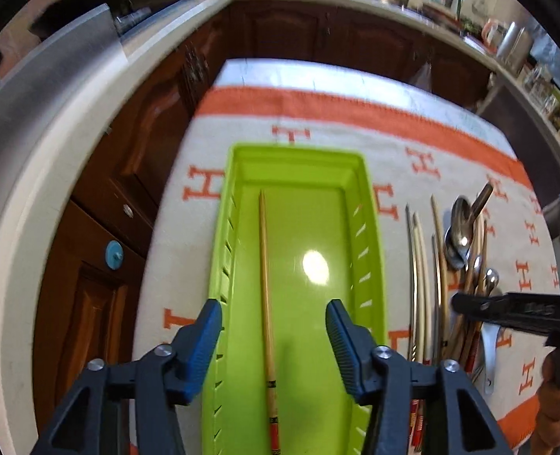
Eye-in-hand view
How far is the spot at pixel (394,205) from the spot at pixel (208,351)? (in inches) 8.8 in
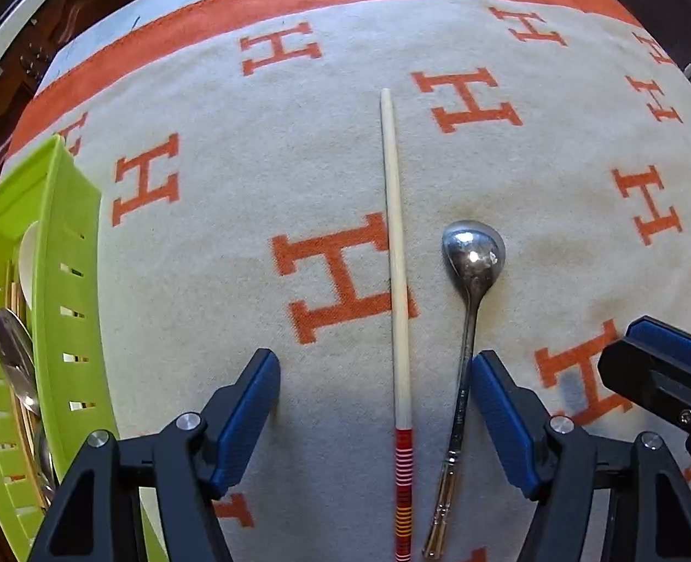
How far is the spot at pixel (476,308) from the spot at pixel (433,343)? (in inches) 0.8 in
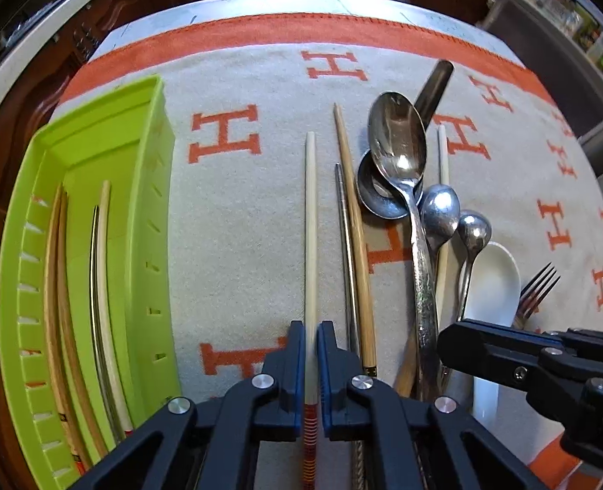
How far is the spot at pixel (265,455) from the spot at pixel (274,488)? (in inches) 0.9 in
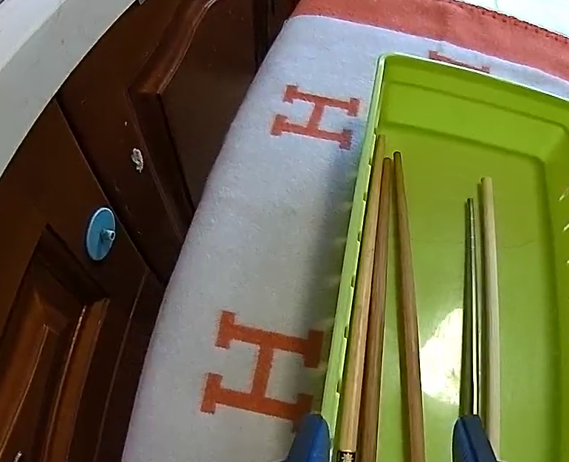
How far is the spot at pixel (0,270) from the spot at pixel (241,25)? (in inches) 15.2 in
